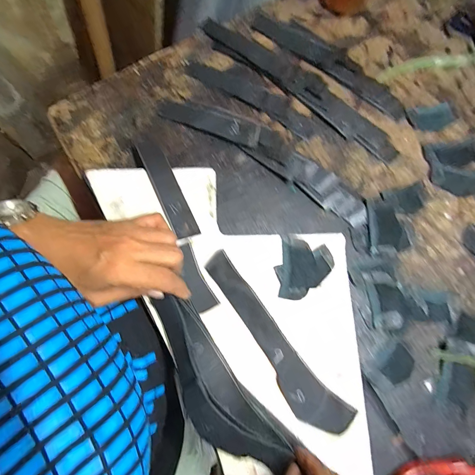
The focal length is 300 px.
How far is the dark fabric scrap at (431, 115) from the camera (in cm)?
38.2
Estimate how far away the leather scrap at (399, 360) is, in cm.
30.7
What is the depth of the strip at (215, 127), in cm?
37.4
